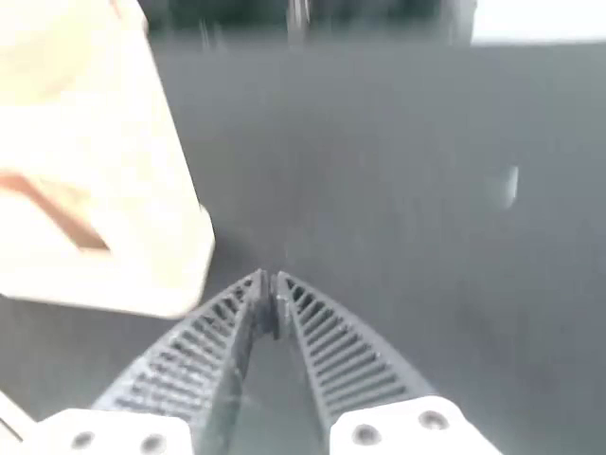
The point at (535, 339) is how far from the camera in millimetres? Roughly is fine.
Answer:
258 millimeters.
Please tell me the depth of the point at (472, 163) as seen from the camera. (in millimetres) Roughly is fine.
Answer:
320 millimeters.
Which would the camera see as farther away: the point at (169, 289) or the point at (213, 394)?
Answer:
The point at (169, 289).
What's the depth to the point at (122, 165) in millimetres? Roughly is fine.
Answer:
185 millimeters.
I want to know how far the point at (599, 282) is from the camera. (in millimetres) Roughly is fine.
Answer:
271 millimeters.
